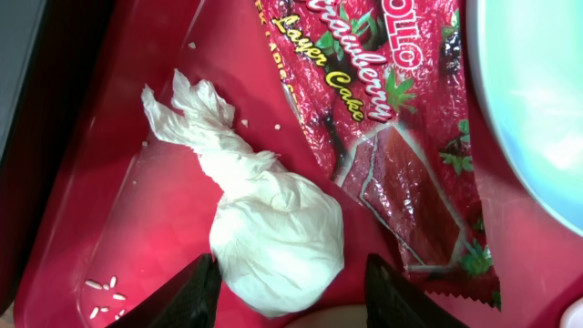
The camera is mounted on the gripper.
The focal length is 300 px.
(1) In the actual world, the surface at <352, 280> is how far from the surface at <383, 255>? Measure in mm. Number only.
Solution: 17
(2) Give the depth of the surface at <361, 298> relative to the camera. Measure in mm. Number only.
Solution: 128
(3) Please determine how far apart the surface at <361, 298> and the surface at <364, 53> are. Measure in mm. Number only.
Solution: 100
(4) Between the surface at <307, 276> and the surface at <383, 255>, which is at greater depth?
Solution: surface at <383, 255>
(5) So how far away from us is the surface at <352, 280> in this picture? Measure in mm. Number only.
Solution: 124
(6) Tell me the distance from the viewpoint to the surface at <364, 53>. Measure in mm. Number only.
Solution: 87
